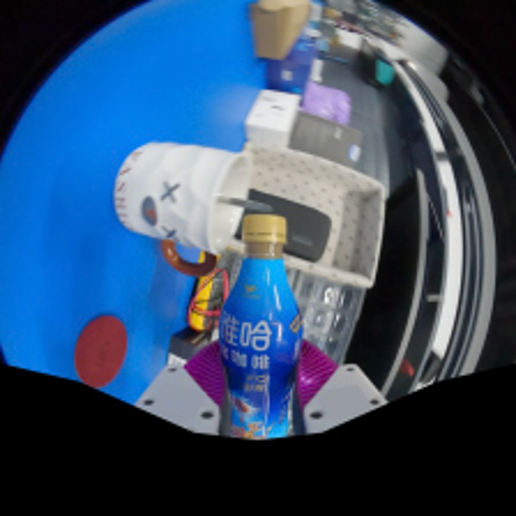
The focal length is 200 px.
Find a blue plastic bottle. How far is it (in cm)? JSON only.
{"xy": [261, 337], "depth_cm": 9.4}
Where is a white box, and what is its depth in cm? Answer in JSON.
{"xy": [270, 118], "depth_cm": 36.7}
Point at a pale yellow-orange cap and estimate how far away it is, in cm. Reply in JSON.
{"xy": [256, 229], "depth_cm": 10.2}
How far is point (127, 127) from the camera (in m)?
0.10
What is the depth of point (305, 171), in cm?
46.0
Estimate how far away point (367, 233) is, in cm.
42.3
